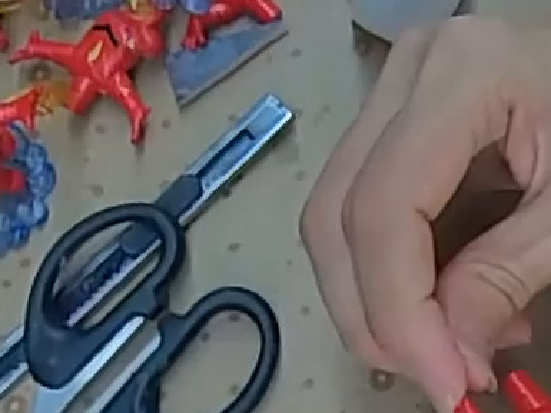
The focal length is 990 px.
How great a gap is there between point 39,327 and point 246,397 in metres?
0.058

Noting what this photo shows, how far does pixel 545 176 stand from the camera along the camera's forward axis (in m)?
0.218

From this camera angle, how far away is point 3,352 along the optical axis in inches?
11.17

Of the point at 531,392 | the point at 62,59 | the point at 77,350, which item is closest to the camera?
the point at 531,392

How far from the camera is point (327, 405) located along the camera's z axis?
0.876 ft

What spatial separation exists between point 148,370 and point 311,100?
91 millimetres

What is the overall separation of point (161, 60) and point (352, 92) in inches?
2.30

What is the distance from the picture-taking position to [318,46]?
0.303m

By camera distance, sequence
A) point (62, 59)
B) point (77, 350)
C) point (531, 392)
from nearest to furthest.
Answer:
point (531, 392) → point (77, 350) → point (62, 59)

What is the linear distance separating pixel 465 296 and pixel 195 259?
9.9 centimetres

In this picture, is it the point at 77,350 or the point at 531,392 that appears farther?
the point at 77,350

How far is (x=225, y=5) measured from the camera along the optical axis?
11.98 inches

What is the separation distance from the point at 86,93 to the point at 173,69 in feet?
0.086

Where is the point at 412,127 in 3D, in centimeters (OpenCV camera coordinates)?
(2.7, -1.6, 19.7)

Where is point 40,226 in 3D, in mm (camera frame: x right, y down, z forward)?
(-67, 5, 298)

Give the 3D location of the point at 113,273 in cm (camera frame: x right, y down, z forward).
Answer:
(-4.4, 1.8, 28.4)

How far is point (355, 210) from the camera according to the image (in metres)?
0.196

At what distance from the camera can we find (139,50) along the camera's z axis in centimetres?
29.7

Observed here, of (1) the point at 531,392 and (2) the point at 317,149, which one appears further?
(2) the point at 317,149

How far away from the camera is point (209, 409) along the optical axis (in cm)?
27.3

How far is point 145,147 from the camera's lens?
302 millimetres

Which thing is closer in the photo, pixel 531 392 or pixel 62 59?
pixel 531 392

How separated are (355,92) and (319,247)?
97mm
